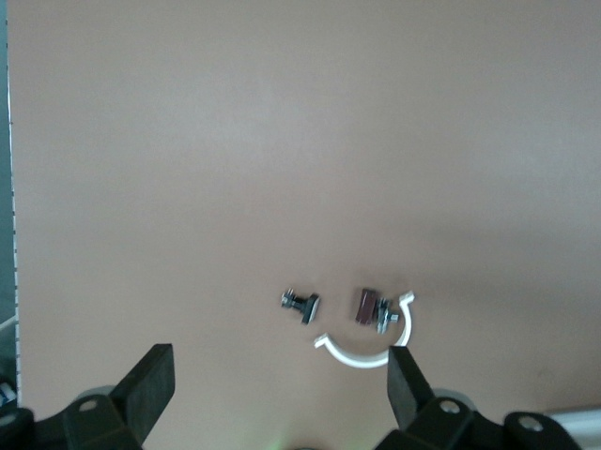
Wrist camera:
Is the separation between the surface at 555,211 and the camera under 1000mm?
yep

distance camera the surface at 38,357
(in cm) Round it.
77cm

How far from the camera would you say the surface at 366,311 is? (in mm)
641mm

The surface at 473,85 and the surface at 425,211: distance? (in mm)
215mm

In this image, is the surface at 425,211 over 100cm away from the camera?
nope

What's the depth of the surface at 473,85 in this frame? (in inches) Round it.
23in

